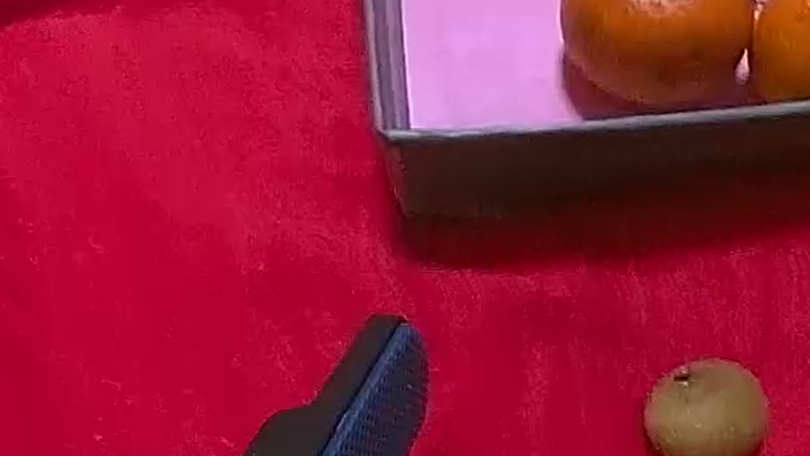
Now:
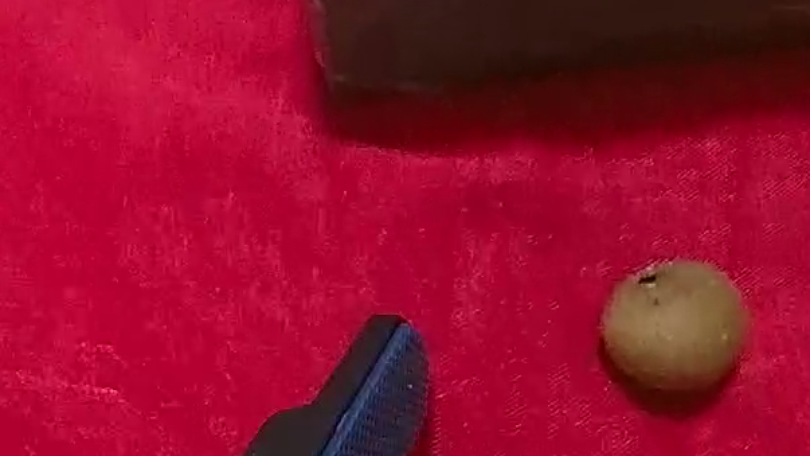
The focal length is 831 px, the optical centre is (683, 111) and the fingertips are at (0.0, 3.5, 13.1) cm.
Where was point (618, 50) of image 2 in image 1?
[655, 180]
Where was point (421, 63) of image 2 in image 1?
[484, 195]
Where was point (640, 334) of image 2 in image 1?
[675, 424]
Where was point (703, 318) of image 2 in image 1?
[729, 409]
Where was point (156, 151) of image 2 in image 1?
[255, 271]
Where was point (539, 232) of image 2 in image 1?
[591, 340]
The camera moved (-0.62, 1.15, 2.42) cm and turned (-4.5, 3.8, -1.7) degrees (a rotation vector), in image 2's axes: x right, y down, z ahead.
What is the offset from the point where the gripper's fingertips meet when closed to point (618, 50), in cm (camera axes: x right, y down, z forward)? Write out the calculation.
Same point in image 1: (655, 180)
Lens distortion: small
With the camera's turn undone = (655, 180) rotated by (4.5, -3.8, 1.7) degrees = (599, 113)
Parallax in y = 113 − 50 = 63 px
Pixels from centre = 113 − 111 = 2 px
Depth = (focal length × move down − pixels from centre × move ahead) ÷ parallax = (831 × 1.15 − 2 × 2.42) ÷ 63 = (955.65 − 4.84) ÷ 63 = 950.81 ÷ 63 = 15.1 cm
Right of the camera = (x − centre x) × depth ÷ focal length = (618 − 683) × 15.1 ÷ 831 = -1.2 cm
Down from the camera = (y − centre y) × depth ÷ focal length = (50 − 111) × 15.1 ÷ 831 = -1.1 cm
Offset = (right, down, depth) − fingertips = (-1.2, -1.1, 15.1) − (0.0, 3.5, 13.1) = (-1.2, -4.6, 2.0) cm
Between the fingers? no
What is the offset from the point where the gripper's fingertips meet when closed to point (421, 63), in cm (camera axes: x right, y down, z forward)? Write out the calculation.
Same point in image 1: (484, 195)
Lens distortion: small
With the camera's turn undone = (484, 195) rotated by (4.5, -3.8, 1.7) degrees = (424, 124)
Parallax in y = 124 − 63 = 61 px
Pixels from centre = 124 − 111 = 13 px
Depth = (focal length × move down − pixels from centre × move ahead) ÷ parallax = (831 × 1.15 − 13 × 2.42) ÷ 61 = (955.65 − 31.46) ÷ 61 = 924.19 ÷ 61 = 15.2 cm
Right of the camera = (x − centre x) × depth ÷ focal length = (421 − 683) × 15.2 ÷ 831 = -4.8 cm
Down from the camera = (y − centre y) × depth ÷ focal length = (63 − 111) × 15.2 ÷ 831 = -0.9 cm
Offset = (right, down, depth) − fingertips = (-4.8, -0.9, 15.2) − (0.0, 3.5, 13.1) = (-4.8, -4.4, 2.1) cm
Between the fingers? no
